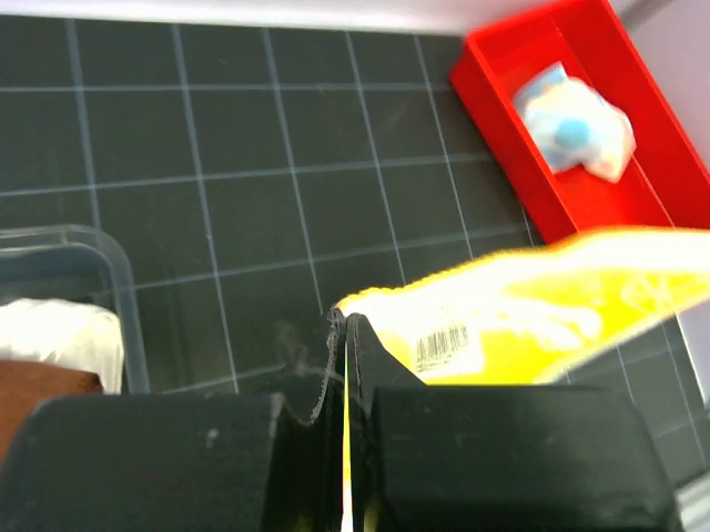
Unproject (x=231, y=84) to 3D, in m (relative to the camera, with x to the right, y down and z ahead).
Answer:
(-0.146, -0.215, 0.508)

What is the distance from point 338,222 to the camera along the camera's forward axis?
0.517m

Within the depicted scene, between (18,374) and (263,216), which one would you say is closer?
(18,374)

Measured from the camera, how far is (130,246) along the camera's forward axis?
17.18 inches

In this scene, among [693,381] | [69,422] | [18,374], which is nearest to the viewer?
[69,422]

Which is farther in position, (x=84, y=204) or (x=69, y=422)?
(x=84, y=204)

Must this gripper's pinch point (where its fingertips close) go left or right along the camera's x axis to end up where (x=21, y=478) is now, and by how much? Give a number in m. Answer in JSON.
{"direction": "left", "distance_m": 0.020}

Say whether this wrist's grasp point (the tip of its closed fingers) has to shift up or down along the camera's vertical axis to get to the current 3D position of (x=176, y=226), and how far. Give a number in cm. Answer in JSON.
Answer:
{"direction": "up", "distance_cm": 6.2}

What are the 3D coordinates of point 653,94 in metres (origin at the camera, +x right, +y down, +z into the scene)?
(0.451, -0.263, 0.651)

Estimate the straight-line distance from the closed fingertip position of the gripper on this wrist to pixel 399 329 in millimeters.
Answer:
24

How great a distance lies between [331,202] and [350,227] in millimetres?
38

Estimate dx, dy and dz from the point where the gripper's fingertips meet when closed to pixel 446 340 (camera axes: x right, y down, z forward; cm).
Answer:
(3.9, 1.0, 2.1)

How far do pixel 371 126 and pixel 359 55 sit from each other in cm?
10.3

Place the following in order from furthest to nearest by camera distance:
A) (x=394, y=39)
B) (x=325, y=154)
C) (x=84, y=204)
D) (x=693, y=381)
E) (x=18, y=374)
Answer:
(x=693, y=381), (x=394, y=39), (x=325, y=154), (x=84, y=204), (x=18, y=374)

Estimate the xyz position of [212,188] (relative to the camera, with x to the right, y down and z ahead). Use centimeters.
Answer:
(-15.7, -8.7, 47.6)

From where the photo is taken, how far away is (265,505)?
0.105 ft

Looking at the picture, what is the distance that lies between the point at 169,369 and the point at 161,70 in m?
0.329

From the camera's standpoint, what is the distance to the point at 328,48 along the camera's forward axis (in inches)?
22.15

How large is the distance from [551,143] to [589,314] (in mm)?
467

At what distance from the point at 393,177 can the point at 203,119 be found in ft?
0.770

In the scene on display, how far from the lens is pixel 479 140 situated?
0.613 m

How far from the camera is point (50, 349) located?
34.0 cm

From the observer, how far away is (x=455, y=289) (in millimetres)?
174

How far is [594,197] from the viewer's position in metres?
0.662

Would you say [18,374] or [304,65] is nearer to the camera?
[18,374]

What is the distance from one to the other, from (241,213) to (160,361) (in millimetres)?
175

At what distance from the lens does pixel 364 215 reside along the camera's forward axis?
530mm
